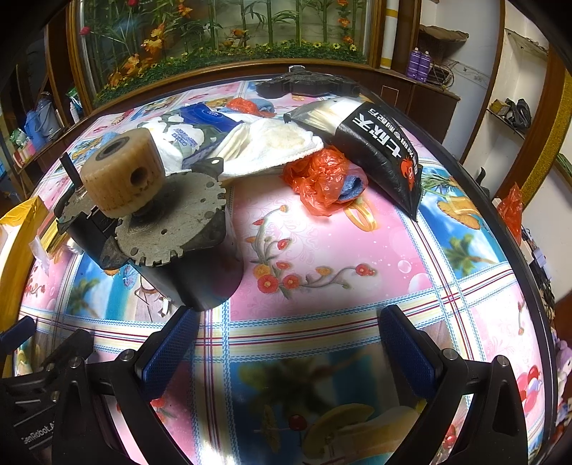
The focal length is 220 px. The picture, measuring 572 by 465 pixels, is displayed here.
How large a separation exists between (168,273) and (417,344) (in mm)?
103

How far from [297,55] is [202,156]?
1232 mm

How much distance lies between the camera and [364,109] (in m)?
0.142

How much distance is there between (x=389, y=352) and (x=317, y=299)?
5.0 centimetres

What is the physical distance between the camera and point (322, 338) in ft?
0.346

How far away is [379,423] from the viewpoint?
0.072 meters

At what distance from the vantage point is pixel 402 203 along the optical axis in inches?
5.83

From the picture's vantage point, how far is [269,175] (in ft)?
0.601

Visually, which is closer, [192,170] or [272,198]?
[192,170]

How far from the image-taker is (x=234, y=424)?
7.7 centimetres

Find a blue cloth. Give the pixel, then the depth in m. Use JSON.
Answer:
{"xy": [352, 188], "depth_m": 0.143}

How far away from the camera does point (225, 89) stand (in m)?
0.392

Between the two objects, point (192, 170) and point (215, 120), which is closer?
point (192, 170)

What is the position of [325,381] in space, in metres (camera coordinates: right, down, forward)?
(0.017, 0.066, 0.092)

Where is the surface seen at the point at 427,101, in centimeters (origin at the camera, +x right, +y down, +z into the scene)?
(82.2, -86.0, 91.2)

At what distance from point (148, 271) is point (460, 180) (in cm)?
28.7

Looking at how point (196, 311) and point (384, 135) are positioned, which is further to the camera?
point (384, 135)

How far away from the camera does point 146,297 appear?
0.116 meters

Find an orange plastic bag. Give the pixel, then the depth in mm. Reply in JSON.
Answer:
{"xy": [322, 179], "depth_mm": 142}

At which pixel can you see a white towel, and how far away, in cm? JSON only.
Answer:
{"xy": [272, 147], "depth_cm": 13.3}

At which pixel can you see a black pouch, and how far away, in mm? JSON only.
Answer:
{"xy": [386, 143], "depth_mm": 139}
